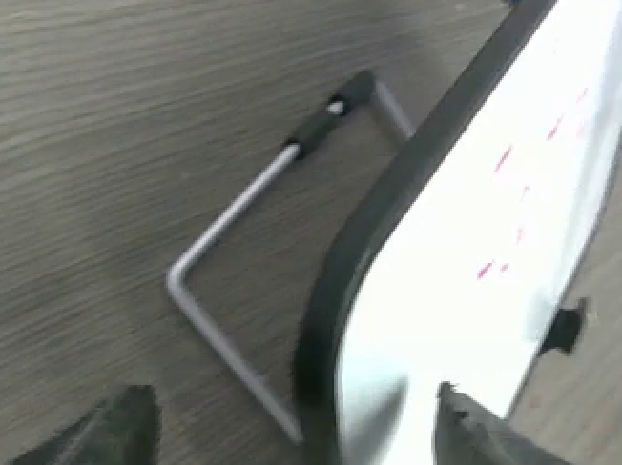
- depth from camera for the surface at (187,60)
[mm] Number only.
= 284
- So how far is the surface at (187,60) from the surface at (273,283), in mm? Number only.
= 88
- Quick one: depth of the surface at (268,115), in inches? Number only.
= 12.0
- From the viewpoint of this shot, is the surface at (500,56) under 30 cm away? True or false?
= true
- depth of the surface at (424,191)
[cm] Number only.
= 12.2
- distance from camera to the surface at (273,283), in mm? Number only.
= 284
